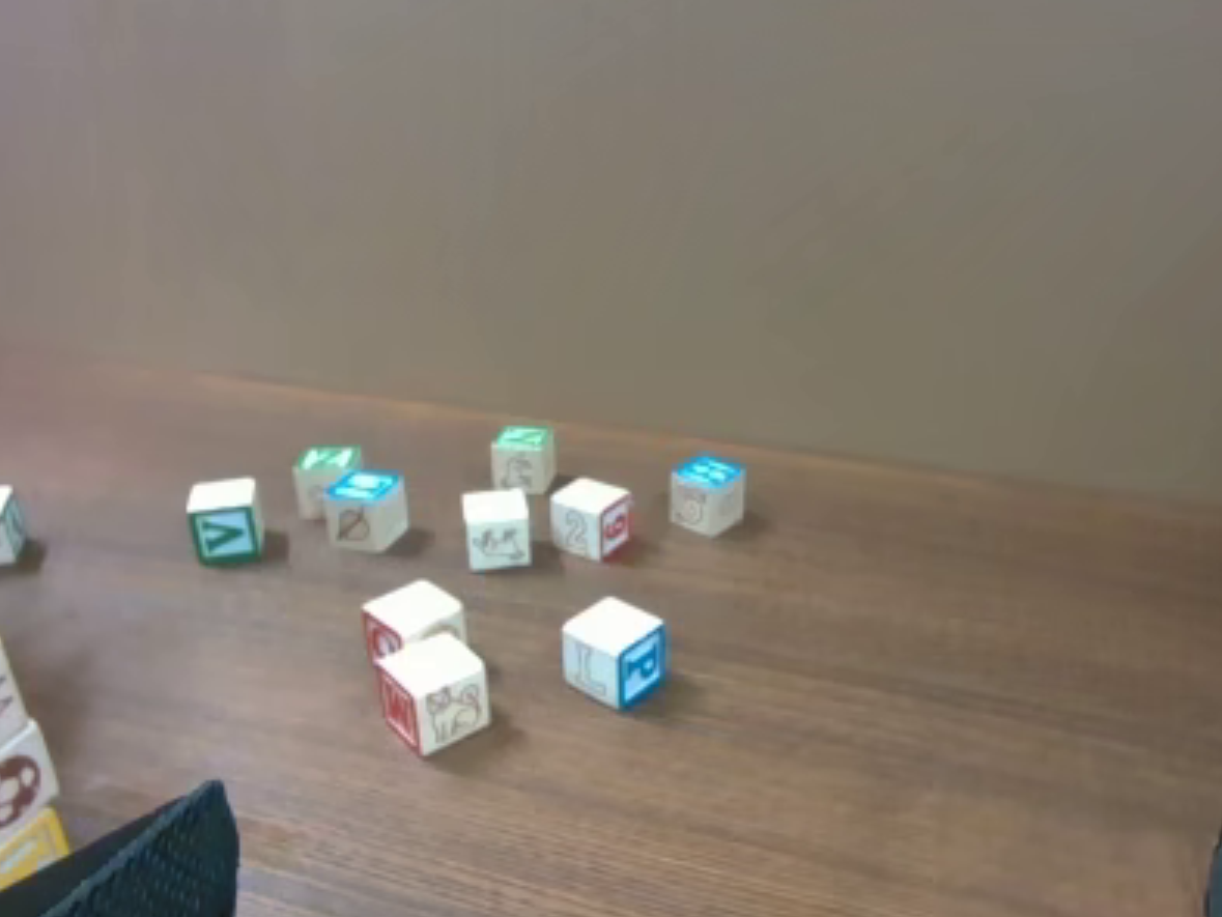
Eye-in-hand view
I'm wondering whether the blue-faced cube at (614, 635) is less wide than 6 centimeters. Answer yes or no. yes
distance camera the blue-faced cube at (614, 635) The camera is 40.3 centimeters from the blue-faced cube at (614, 635).
